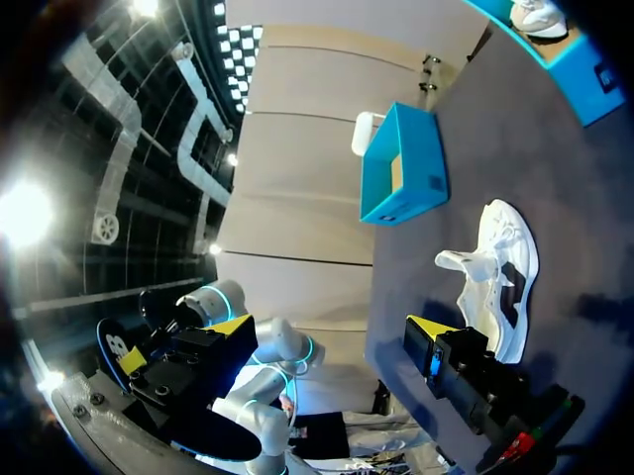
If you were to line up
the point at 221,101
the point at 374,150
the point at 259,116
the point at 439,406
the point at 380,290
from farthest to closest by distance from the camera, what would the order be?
the point at 221,101
the point at 259,116
the point at 380,290
the point at 374,150
the point at 439,406

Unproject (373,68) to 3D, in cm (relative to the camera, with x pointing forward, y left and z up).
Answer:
(157.2, -44.7, 182.2)

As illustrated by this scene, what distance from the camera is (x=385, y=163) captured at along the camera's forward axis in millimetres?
854

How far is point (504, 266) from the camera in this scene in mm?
228

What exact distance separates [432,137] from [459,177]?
0.160 metres

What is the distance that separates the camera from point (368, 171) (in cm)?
83.8

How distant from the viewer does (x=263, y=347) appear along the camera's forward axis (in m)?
0.385

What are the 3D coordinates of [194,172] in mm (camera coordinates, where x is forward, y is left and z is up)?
(4406, 3584, 1862)

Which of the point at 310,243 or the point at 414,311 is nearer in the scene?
the point at 414,311

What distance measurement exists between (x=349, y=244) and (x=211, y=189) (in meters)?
5.140

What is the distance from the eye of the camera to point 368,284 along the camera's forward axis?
1.871 m

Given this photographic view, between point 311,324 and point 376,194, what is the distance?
1576mm

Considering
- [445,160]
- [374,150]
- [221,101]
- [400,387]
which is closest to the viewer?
[445,160]

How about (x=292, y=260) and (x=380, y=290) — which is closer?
(x=380, y=290)

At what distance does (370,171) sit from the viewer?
84.0 cm

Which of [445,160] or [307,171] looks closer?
[445,160]

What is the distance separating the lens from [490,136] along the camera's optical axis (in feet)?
0.990

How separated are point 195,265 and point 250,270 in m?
4.546

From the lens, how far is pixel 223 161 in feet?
16.747

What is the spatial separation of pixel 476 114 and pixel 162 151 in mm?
5191

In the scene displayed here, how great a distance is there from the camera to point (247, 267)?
171.5 centimetres

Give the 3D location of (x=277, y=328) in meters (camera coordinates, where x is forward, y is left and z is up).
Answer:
(0.394, 0.109, -0.174)

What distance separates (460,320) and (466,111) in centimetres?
51.0
